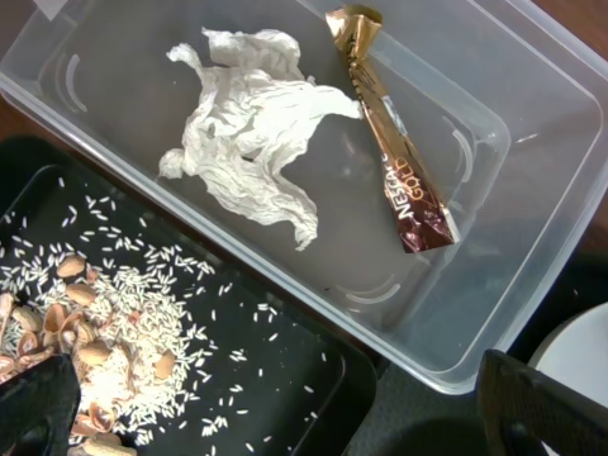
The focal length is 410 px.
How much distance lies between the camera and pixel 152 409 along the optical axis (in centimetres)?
26.3

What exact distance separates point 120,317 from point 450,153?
0.846ft

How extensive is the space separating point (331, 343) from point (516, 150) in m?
0.191

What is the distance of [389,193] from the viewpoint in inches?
11.21

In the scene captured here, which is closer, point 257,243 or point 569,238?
point 569,238

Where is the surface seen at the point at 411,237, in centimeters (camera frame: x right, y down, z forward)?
(7.2, 0.6, 28.3)

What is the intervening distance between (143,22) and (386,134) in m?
0.185

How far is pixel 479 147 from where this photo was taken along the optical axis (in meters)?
0.312

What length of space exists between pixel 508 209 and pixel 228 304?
192mm

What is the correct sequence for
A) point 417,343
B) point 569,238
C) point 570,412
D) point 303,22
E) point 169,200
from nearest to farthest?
point 570,412
point 169,200
point 569,238
point 417,343
point 303,22

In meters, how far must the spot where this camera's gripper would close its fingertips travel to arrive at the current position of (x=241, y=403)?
0.202

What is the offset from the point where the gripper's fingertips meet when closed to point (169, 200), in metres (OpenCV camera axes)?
(-0.054, -0.046, 0.087)

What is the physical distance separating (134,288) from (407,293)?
187mm

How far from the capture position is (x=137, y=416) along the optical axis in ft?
0.857

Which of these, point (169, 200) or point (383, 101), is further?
point (383, 101)

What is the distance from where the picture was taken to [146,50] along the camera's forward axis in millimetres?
278

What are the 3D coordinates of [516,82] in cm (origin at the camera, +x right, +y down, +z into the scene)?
(13.1, -9.0, 26.0)

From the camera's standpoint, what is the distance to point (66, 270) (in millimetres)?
260

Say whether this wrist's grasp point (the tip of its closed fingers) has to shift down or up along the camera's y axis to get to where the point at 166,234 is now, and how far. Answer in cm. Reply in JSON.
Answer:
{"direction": "up", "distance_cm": 2.9}

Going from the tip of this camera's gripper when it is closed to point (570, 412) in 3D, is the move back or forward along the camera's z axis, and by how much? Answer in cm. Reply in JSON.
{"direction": "back", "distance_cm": 2.6}

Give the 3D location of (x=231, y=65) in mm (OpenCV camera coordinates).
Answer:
(-48, -106, 265)

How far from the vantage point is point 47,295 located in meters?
0.256

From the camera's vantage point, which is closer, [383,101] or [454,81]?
[383,101]

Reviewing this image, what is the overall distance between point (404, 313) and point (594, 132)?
15.4 cm

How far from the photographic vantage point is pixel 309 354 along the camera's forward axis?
0.285 meters

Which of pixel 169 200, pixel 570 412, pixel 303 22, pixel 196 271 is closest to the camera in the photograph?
pixel 570 412

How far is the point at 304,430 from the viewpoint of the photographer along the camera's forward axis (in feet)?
0.925
